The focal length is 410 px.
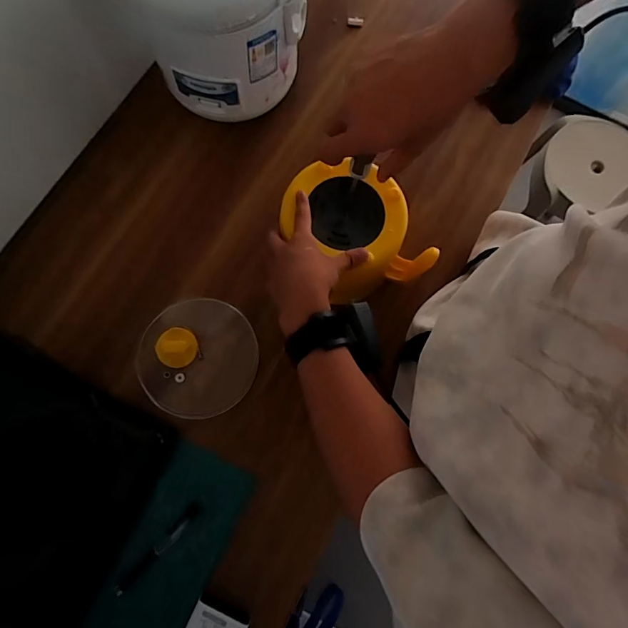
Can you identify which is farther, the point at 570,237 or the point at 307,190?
the point at 307,190

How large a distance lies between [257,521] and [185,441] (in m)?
0.141

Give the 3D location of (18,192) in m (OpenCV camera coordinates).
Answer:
(-0.471, -0.194, 0.660)

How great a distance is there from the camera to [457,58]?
279 mm

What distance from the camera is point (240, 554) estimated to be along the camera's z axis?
52.1cm

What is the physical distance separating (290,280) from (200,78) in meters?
0.340

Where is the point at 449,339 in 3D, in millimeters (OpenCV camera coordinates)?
(105, 20, 322)

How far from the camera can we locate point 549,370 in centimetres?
24.2

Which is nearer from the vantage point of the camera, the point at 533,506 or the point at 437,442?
the point at 533,506

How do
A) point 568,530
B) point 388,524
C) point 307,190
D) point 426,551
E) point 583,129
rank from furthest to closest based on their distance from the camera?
point 583,129, point 307,190, point 388,524, point 426,551, point 568,530

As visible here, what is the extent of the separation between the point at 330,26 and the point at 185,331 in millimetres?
573

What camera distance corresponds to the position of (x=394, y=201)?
504 mm

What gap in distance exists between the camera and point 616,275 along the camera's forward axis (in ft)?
0.687

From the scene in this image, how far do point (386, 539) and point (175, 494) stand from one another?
365 mm

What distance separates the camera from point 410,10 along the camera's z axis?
2.341 feet

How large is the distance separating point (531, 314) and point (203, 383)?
16.46 inches

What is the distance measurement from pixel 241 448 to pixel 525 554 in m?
0.422

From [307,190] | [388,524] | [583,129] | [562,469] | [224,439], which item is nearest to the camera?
[562,469]

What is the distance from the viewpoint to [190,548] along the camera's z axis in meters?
0.516

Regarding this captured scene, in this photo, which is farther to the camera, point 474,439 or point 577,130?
point 577,130

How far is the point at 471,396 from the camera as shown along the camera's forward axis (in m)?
0.284

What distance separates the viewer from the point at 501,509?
0.213 metres

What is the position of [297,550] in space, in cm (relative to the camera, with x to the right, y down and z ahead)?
(-2.1, 30.2, 52.9)
